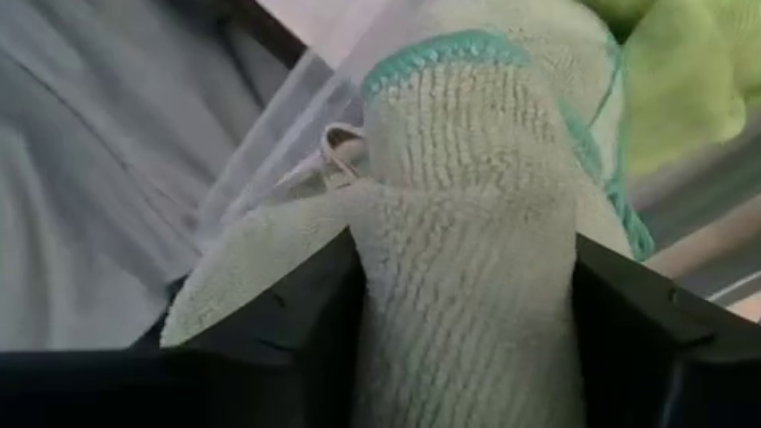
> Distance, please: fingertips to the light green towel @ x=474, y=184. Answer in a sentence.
It's 0.027 meters.
